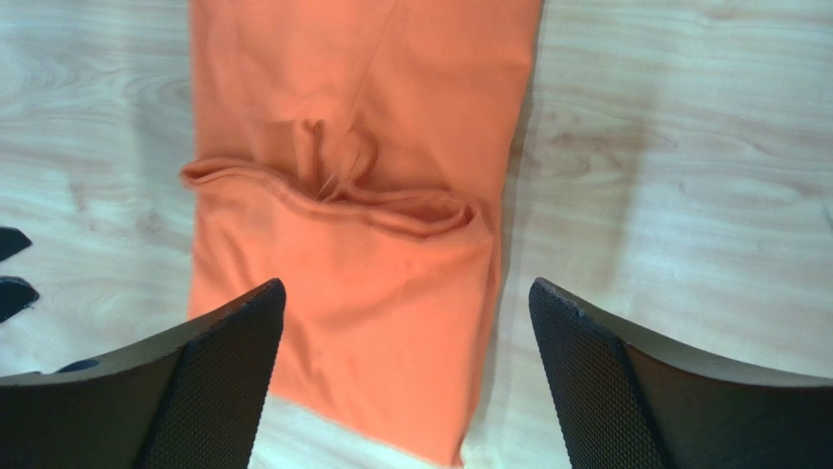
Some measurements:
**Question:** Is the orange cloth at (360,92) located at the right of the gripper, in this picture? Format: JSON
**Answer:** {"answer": false}

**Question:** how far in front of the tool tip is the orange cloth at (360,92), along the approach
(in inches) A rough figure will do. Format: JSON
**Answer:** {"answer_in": 5}

